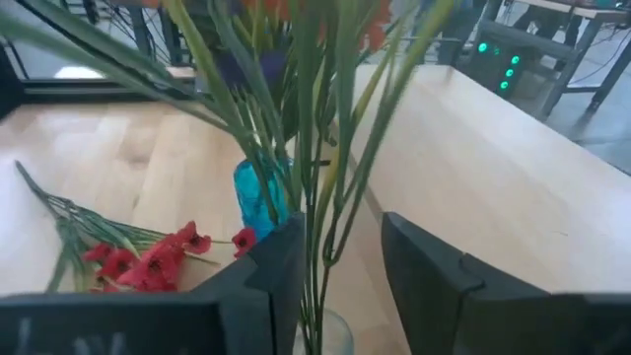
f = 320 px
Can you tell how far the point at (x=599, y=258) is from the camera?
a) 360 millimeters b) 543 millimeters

a

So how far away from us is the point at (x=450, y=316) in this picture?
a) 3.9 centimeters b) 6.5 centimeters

b

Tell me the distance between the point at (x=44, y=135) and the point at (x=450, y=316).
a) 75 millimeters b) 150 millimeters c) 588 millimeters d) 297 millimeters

c

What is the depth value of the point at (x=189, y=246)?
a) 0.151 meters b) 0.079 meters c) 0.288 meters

c

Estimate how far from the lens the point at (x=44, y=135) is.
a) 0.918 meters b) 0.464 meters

b

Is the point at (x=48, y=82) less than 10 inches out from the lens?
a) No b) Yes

a

